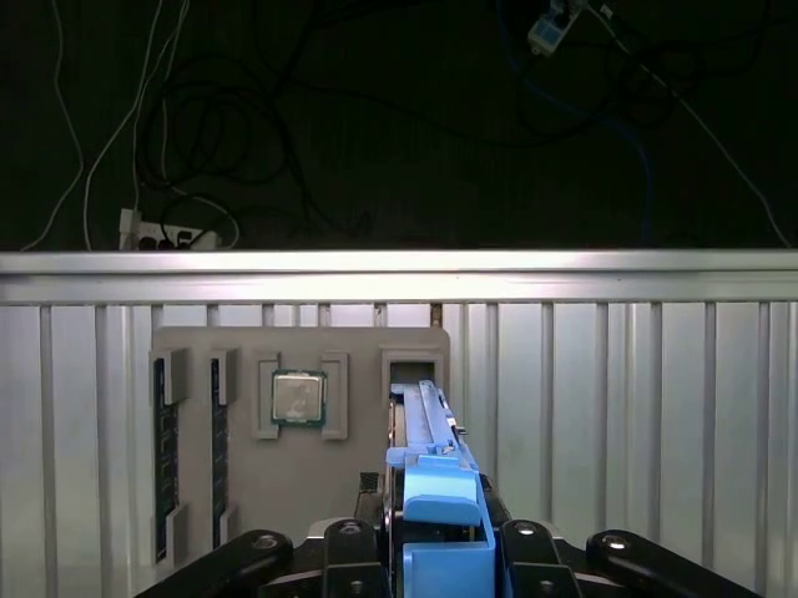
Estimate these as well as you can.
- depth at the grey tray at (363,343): 34.4 cm
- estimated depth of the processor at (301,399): 33.1 cm
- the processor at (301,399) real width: 3.6 cm
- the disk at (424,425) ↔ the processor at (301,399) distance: 16.5 cm
